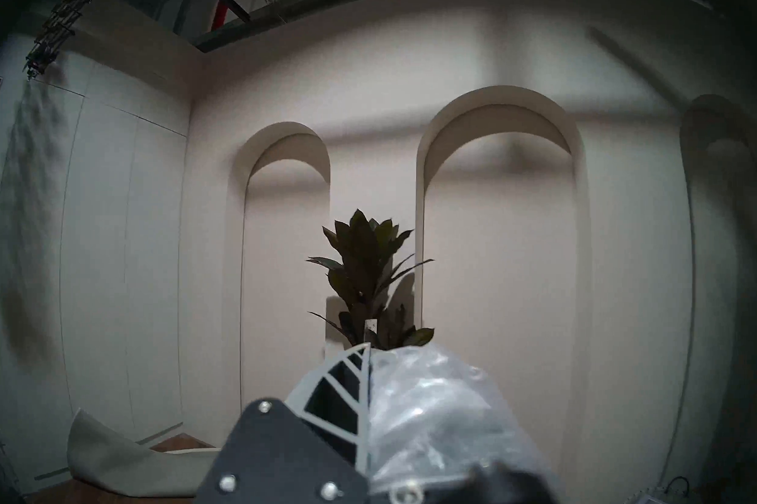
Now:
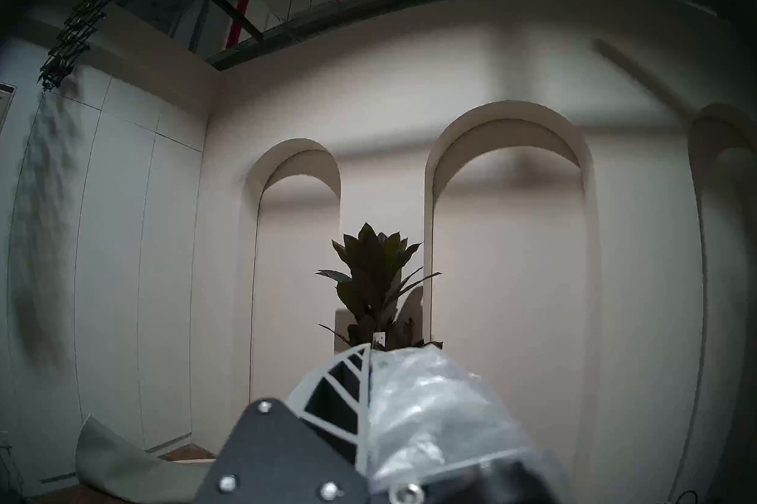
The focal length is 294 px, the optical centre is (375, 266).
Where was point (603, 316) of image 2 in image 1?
[592, 303]
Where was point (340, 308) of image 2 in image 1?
[331, 295]
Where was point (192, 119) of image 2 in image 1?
[177, 103]
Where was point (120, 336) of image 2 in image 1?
[107, 327]
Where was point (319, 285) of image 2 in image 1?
[309, 272]
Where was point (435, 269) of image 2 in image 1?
[426, 256]
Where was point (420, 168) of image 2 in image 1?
[412, 154]
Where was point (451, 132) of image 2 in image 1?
[442, 117]
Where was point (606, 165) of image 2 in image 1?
[598, 153]
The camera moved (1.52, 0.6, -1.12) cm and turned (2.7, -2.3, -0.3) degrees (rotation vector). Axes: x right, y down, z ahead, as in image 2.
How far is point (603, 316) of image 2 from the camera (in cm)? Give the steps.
Same point in image 1: (592, 303)
Lens distortion: too large to triangulate
Depth ≈ 116.3 cm
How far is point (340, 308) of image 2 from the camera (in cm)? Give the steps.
Same point in image 1: (331, 295)
Lens distortion: small
Corrected for the turn = (331, 295) rotated by (-2.7, 2.3, 0.3) degrees = (343, 309)
Parallax in x = 343 − 340 = 3 px, too small to triangulate
Depth ≈ 165.0 cm
